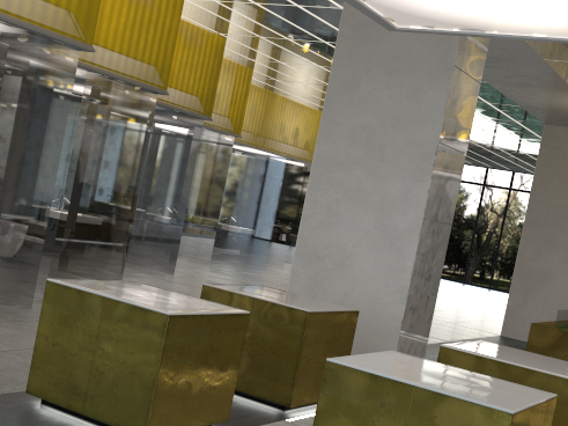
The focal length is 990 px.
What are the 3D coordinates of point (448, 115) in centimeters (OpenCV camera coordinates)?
(204, -128, 1379)

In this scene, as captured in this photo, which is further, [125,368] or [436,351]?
[436,351]

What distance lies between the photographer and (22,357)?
34.7 ft

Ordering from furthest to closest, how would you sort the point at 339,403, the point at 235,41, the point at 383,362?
the point at 235,41 > the point at 383,362 > the point at 339,403

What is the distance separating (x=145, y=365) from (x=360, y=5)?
3.88 metres

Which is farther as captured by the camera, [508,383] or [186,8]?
[186,8]

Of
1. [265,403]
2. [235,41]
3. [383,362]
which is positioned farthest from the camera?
[235,41]

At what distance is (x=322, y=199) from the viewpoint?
1419 cm

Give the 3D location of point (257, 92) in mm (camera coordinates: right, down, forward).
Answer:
(-904, -3992, 33438)

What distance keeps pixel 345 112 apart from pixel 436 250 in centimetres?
225

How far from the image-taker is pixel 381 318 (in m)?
13.8

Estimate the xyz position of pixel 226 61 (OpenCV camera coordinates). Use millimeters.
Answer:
(-1589, -4178, 27799)

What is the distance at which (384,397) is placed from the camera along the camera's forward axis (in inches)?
291

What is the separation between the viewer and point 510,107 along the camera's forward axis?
28.8 metres

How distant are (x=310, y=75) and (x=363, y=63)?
15097 millimetres

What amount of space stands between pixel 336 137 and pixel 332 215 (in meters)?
1.08

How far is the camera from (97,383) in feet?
27.4

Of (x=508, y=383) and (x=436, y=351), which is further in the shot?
(x=436, y=351)

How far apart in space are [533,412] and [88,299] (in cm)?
349

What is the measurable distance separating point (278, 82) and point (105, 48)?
15.0m

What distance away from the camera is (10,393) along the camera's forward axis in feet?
29.1

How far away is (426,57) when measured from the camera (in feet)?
45.2

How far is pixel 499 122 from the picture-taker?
1291 inches
